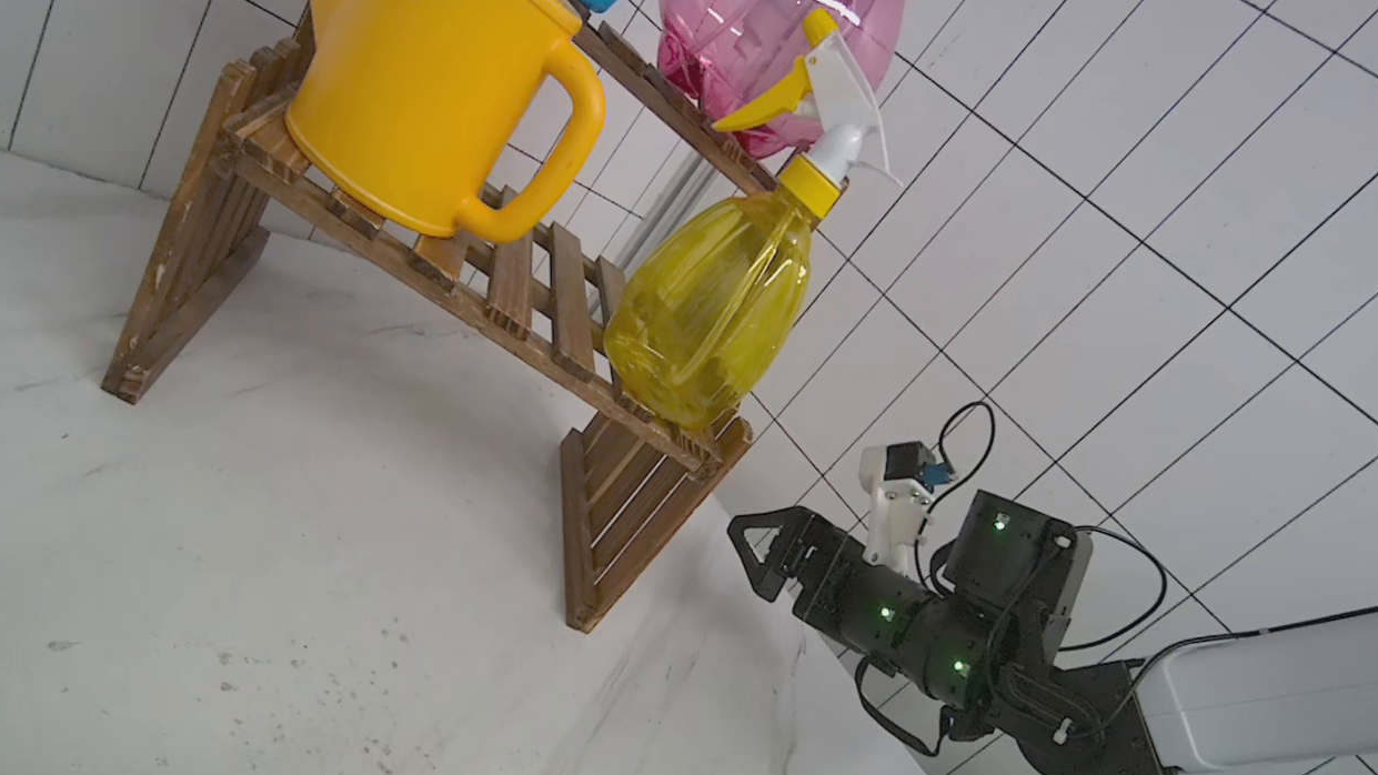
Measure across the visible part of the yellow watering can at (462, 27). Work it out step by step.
Real span: about 11.6 cm
Edges: (315, 26), (577, 29)
Apparent span = sqrt((577 - 315)^2 + (29 - 26)^2) = 262 px
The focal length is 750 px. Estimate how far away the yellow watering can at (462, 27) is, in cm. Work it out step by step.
Distance = focal length * real span / apparent span = 750 * 11.6 / 262 = 33.2 cm
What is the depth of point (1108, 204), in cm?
64.6
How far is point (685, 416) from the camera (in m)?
0.399
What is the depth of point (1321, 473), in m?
0.567
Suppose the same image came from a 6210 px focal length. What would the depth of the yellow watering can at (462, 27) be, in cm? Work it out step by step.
Distance = focal length * real span / apparent span = 6210 * 11.6 / 262 = 274.9 cm
